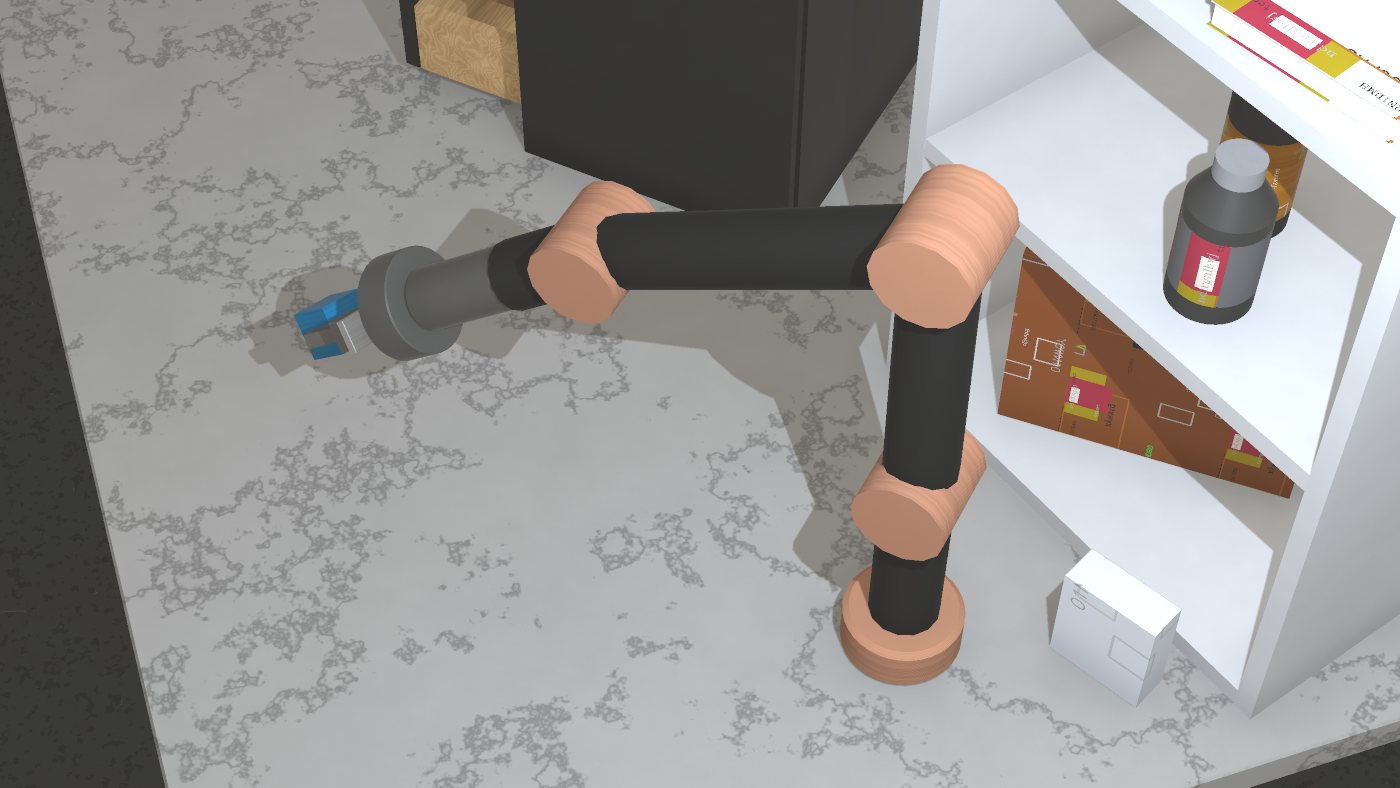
Input: Please compute the straight-line distance between the bottle at pixel (1222, 236) and the box at pixel (1114, 627). (Unit: feet)
Output: around 0.9 feet
Input: Given 3 feet, is the bottle at pixel (1222, 236) nearer the camera than that? (Y/N)
Output: N
Input: Of the two, the point at (1310, 68) and the box at pixel (1114, 627), which one is farther back?
Output: the box at pixel (1114, 627)
Input: camera to the point at (407, 237) distance pls
(Unit: feet)
Output: around 5.7 feet
